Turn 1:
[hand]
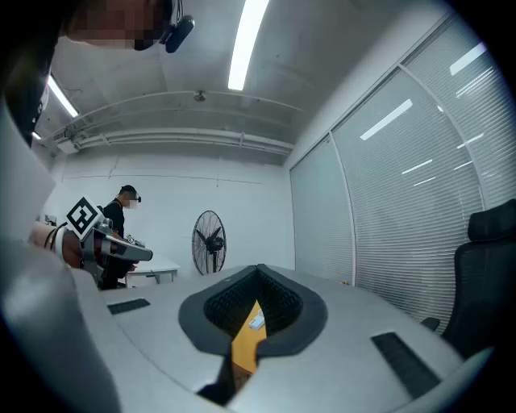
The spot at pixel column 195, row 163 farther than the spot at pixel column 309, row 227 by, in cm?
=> 60 centimeters
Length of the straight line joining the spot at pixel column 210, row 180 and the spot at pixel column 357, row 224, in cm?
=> 239 centimeters
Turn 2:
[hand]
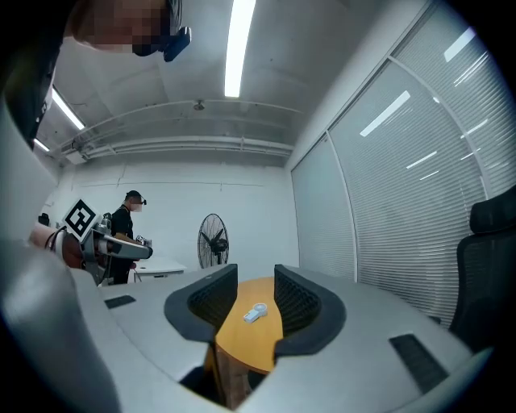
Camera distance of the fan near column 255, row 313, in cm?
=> 47 centimeters
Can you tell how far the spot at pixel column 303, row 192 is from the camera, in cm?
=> 197 centimeters
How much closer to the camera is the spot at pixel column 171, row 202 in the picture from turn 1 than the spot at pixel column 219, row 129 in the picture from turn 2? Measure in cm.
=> 54 centimeters
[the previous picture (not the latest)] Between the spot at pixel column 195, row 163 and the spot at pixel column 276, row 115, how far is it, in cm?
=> 207 centimeters
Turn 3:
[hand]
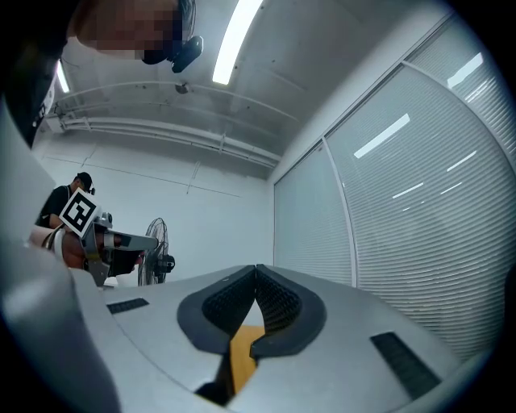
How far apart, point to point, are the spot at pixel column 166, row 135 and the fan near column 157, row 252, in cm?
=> 184 centimeters
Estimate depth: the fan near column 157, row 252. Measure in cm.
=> 77 centimeters
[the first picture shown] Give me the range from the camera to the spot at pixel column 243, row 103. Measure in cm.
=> 205 centimeters
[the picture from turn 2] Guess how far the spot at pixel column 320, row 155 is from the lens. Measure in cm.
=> 153 centimeters
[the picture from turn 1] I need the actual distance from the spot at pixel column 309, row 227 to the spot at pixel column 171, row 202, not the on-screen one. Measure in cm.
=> 239 centimeters
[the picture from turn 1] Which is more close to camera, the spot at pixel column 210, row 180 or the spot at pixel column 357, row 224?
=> the spot at pixel column 357, row 224
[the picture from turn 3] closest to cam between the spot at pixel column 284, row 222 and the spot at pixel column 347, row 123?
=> the spot at pixel column 347, row 123
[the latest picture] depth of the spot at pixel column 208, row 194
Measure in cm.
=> 194 centimeters
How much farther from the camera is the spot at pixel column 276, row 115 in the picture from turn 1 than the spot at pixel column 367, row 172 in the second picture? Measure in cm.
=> 150 centimeters
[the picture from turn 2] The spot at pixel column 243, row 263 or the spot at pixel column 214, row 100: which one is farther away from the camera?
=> the spot at pixel column 243, row 263
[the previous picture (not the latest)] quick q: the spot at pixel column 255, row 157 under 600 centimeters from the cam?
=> yes
